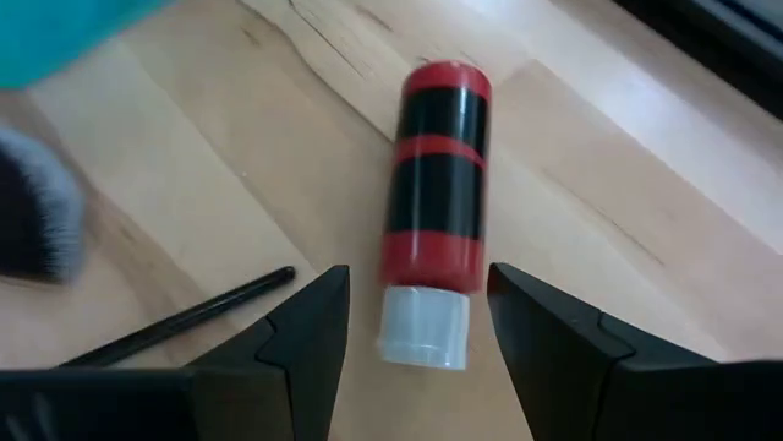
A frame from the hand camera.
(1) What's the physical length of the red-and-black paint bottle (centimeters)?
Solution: 9.8 centimetres
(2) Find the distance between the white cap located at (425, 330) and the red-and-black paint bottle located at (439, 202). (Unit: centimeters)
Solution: 3.7 centimetres
